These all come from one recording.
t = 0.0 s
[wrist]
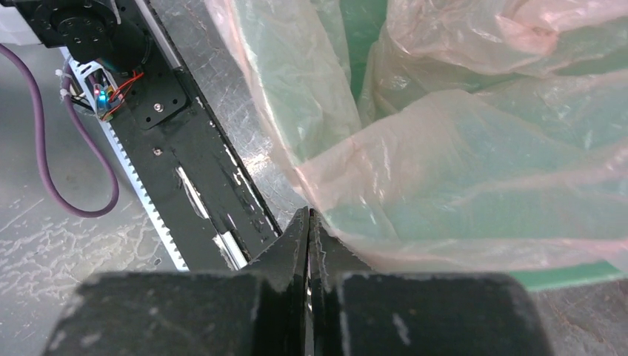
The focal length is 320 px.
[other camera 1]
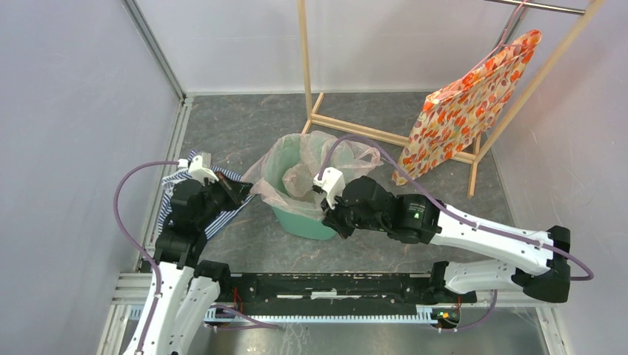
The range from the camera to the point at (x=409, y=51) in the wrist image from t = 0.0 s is 222 millimeters.
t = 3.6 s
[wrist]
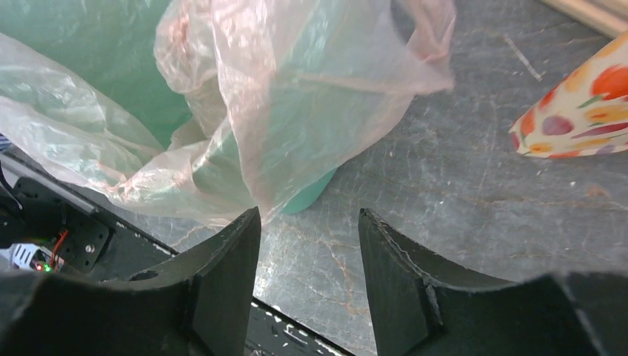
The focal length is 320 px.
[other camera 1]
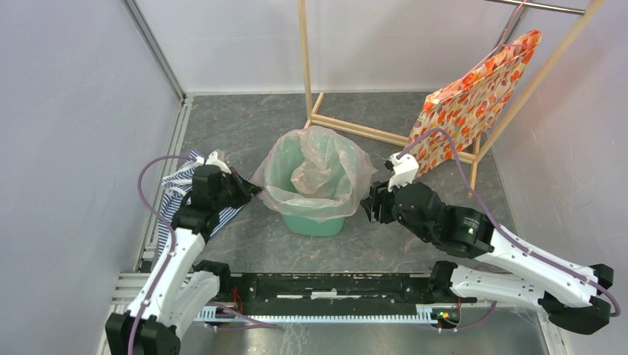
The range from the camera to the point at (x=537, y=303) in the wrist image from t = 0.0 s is 334 millimeters.
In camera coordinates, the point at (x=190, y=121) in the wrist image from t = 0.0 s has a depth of 387 millimeters.
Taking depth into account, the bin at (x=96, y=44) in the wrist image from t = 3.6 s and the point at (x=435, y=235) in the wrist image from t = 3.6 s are 365 millimeters apart.
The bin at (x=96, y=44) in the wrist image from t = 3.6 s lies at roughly 247 millimeters from the camera.
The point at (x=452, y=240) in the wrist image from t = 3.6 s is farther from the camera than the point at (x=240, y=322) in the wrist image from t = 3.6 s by 246 millimeters.
